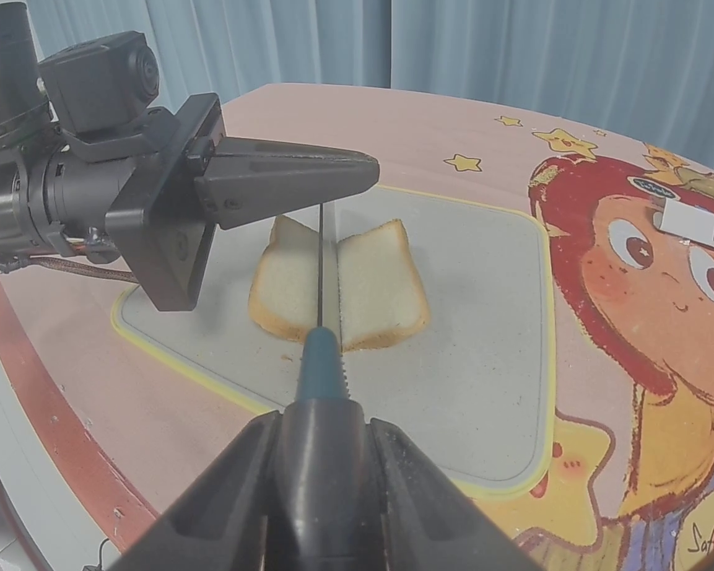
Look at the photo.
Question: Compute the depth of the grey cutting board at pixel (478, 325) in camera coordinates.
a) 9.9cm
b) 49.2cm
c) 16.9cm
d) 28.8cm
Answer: c

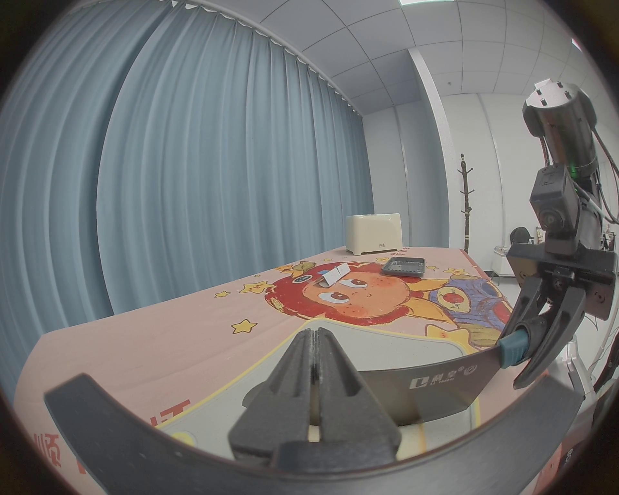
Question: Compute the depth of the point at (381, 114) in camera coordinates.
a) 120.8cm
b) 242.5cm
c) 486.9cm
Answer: b

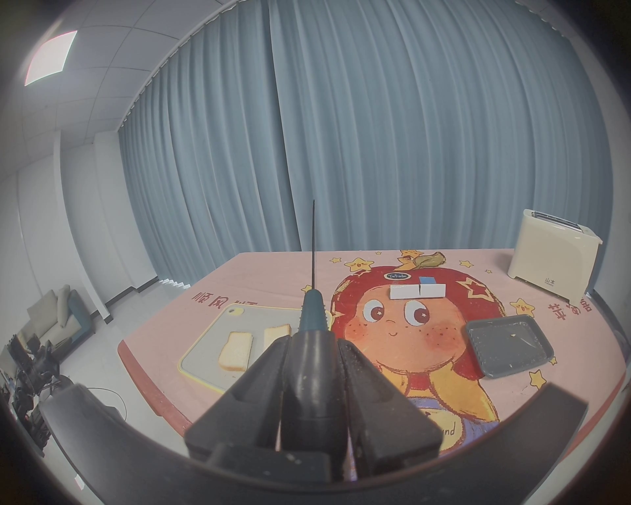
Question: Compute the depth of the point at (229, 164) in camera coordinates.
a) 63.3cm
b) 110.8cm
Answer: b

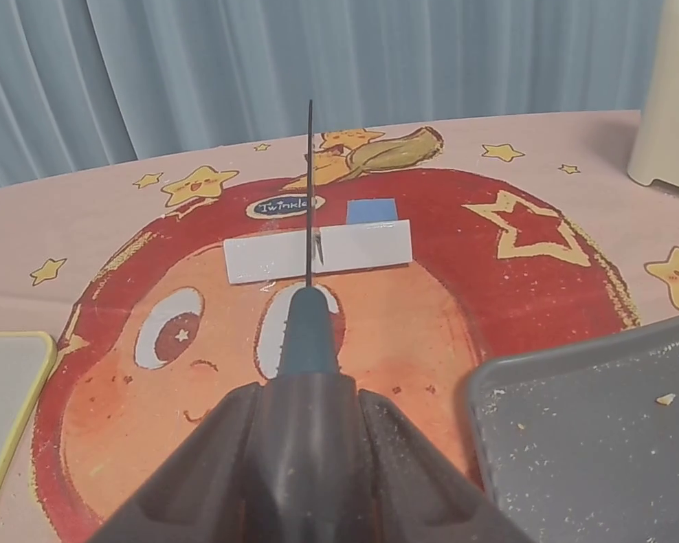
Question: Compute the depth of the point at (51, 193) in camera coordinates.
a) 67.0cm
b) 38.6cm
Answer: b

